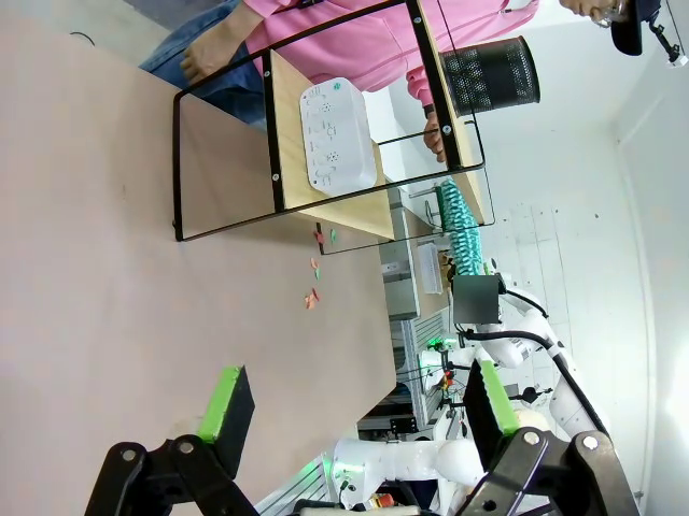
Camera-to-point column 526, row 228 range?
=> ~3430 mm
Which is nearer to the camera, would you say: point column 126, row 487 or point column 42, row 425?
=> Point column 126, row 487
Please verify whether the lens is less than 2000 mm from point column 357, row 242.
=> Yes
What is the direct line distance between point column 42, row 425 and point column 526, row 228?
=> ~3772 mm
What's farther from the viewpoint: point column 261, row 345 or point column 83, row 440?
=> Point column 261, row 345
